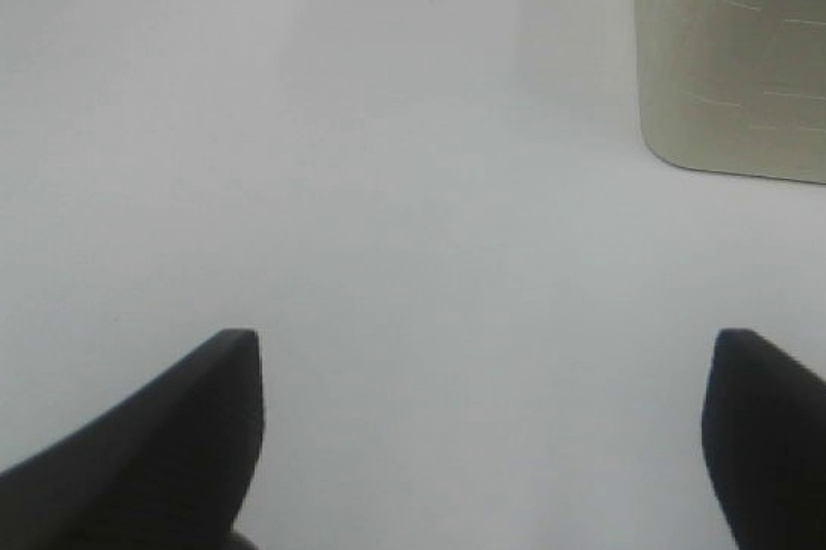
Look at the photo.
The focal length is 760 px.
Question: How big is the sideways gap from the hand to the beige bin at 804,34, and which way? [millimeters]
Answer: right 164

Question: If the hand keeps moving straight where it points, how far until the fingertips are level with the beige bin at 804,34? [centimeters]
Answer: 27.8

